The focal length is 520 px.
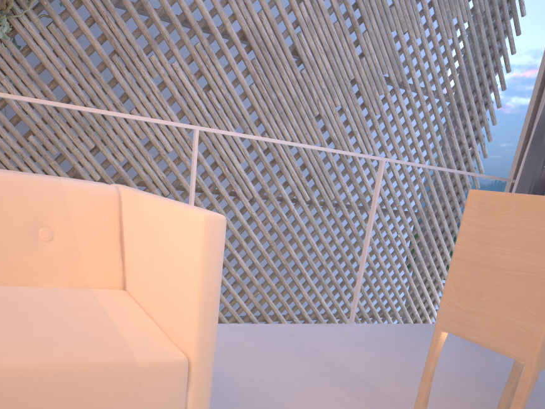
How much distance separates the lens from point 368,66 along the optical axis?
3672 mm

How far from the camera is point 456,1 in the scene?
13.0 feet

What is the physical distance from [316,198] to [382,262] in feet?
2.57

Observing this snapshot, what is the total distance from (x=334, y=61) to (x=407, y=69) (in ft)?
6.23

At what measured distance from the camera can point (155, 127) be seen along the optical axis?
2.94m

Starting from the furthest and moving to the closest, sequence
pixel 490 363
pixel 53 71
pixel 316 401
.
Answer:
pixel 53 71, pixel 490 363, pixel 316 401

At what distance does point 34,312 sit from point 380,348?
1026mm

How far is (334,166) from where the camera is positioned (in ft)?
11.8

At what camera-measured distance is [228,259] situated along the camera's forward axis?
331 cm

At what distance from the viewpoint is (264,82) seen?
3.27m

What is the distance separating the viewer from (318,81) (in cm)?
347

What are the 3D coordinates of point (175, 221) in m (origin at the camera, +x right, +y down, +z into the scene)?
(-0.11, 0.02, 0.60)

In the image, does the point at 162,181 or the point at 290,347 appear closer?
the point at 290,347

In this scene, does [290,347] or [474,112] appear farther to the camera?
[474,112]

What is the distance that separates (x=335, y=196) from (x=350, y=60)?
747 mm

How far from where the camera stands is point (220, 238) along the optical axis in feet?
1.73

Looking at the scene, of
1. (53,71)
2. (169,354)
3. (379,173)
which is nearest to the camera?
(169,354)

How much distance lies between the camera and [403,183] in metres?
4.02

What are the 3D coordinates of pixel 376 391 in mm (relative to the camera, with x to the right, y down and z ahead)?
(225, 378, 1052)

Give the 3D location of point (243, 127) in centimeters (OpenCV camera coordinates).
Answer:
(-17, -40, 322)

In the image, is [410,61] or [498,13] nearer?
[410,61]

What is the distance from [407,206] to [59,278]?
348 cm

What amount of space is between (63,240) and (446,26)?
3635 mm
